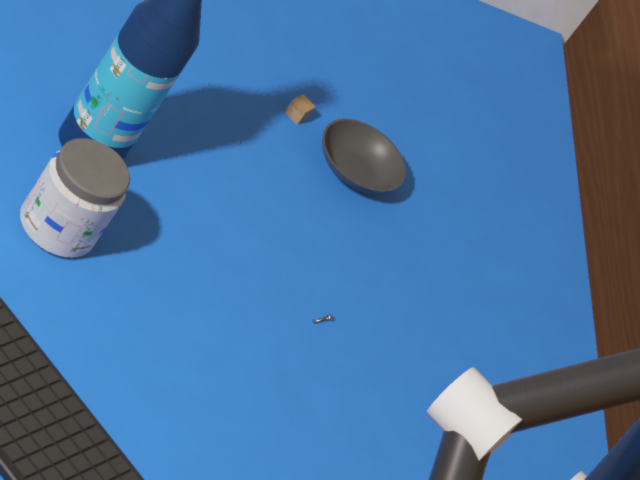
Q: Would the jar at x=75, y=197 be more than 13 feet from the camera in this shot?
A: no
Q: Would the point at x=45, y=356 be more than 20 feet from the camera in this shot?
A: no
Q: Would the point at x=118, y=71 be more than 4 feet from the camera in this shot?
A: yes
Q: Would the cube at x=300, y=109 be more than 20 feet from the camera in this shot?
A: no
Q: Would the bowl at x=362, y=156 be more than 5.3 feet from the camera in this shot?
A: yes
